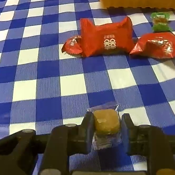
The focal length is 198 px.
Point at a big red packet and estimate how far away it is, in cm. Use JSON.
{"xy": [106, 38], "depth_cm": 22.9}
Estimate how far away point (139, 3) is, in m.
0.312
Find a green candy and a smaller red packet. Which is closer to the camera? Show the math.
Green candy: pixel (160, 22), depth ≈ 27.0 cm
Smaller red packet: pixel (157, 44), depth ≈ 22.2 cm
Depths: 22.2 < 27.0
Answer: smaller red packet
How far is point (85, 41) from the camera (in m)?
0.234
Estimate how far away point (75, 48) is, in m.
0.236
